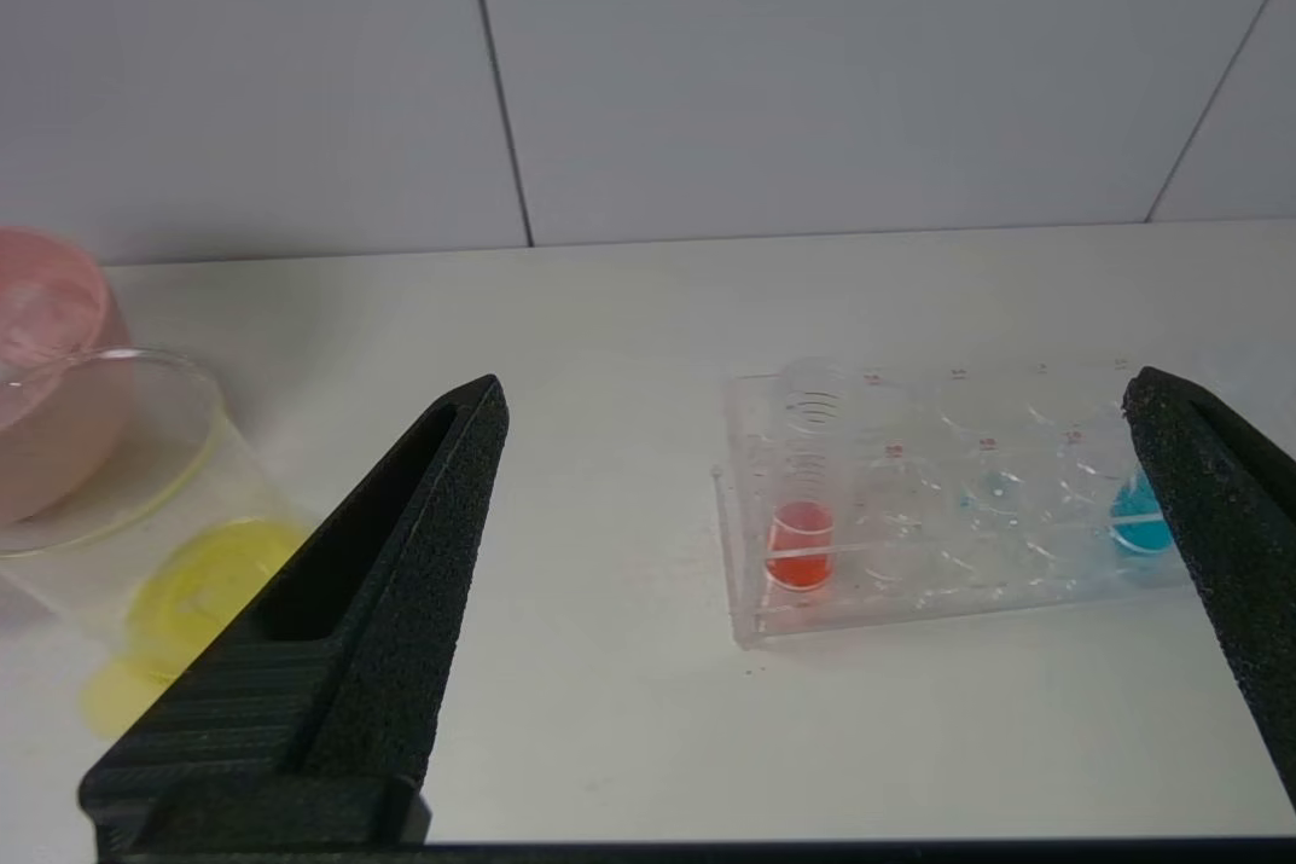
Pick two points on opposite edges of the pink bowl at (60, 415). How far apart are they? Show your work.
Real size ≈ 11.2 cm
Edge pixels: (62, 241), (62, 497)
Apparent size = 497 − 241 = 256 px
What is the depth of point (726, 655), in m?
0.321
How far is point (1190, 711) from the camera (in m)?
0.319
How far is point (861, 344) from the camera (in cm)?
43.6
